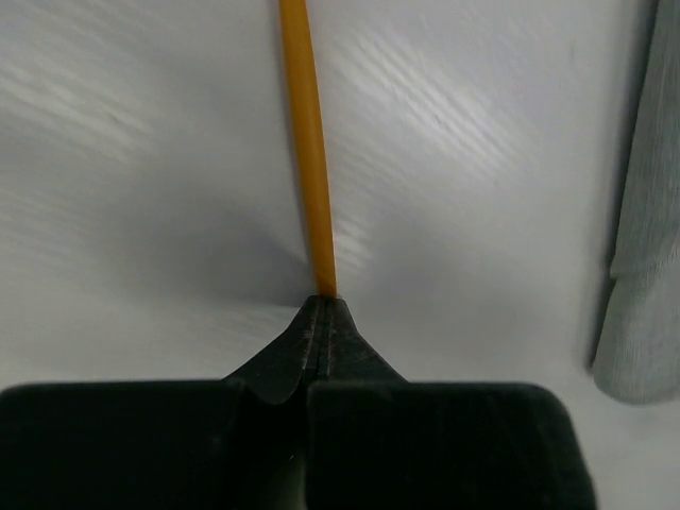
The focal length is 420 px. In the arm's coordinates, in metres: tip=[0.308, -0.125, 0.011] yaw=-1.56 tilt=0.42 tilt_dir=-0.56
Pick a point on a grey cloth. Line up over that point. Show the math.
Grey cloth: pixel (635, 369)
Going straight down, the gripper lands at: (325, 302)
Offset right in the picture ≈ 0.140 m
Offset up in the picture ≈ -0.052 m
Picture right, in the arm's axes = (cos(yaw), sin(yaw)) = (cos(-1.56), sin(-1.56)) = (0.011, -1.000)
Picture up, in the arm's axes = (-sin(yaw), cos(yaw)) = (1.000, 0.011)
Move = offset right · picture right + offset up · picture up = 0.140 · (0.011, -1.000) + (-0.052) · (1.000, 0.011) = (-0.050, -0.141) m
Target = tip + move = (0.308, -0.125) + (-0.050, -0.141) = (0.258, -0.266) m
Length of the move = √((-0.050)² + (-0.141)²) = 0.150 m
Lined up to begin with (within 0.02 m)? 0.150 ≥ 0.02, so no
